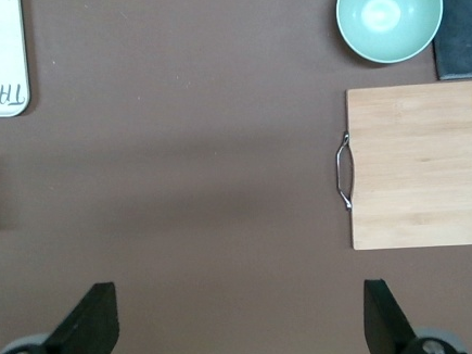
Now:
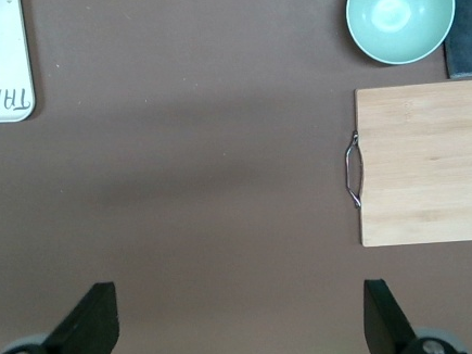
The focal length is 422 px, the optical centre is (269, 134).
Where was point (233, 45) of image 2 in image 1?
[226, 44]
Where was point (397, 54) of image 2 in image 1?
[387, 53]
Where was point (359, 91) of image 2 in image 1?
[350, 92]
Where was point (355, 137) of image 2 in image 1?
[346, 137]
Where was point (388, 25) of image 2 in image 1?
[379, 25]
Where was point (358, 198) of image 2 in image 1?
[349, 199]
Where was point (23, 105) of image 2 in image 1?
[17, 101]
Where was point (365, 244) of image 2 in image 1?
[355, 248]
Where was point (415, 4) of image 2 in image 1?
[404, 5]
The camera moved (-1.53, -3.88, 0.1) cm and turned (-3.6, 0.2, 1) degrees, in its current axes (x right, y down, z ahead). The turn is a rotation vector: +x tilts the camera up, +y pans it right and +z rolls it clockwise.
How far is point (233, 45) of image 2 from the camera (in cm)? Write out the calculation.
In image 1: (226, 44)
Lens distortion: small
With the camera's turn undone = (226, 44) rotated by (3.6, -0.2, -1) degrees = (222, 17)
Shift in y = 17 - 45 = -28 px
Pixels from centre = 17 - 134 = -117 px
Depth = (focal length * move down - pixels from centre * move ahead) / shift = (422 * (-3.88) - (-117) * 0.1) / (-28) = (-1637.36 - (-11.7)) / (-28) = -1625.66 / (-28) = 58.1 cm
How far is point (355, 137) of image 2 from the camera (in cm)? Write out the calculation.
In image 1: (346, 137)
Lens distortion: small
With the camera's turn undone = (346, 137) rotated by (3.6, -0.2, -1) degrees = (344, 109)
Shift in y = 109 - 137 = -28 px
Pixels from centre = 109 - 134 = -25 px
Depth = (focal length * move down - pixels from centre * move ahead) / shift = (422 * (-3.88) - (-25) * 0.1) / (-28) = (-1637.36 - (-2.5)) / (-28) = -1634.86 / (-28) = 58.4 cm
